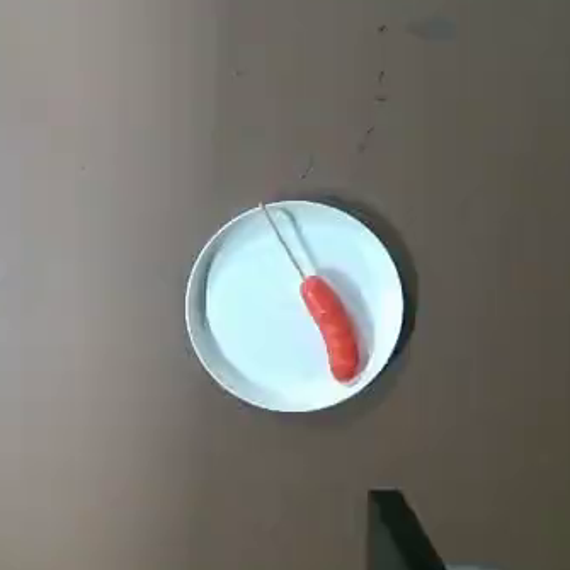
(1) how much further does the gripper need to advance to be level with the plate seen at column 245, row 349
(in cm) Round it. Use a full sentence.
Solution: The remaining forward travel before the fingers are even with the plate seen at column 245, row 349 is 42 cm.
(2) State whether the plate seen at column 245, row 349 appears left or right of the gripper. Use a full sentence.
Solution: To line up with the plate seen at column 245, row 349, the gripper must shift right.
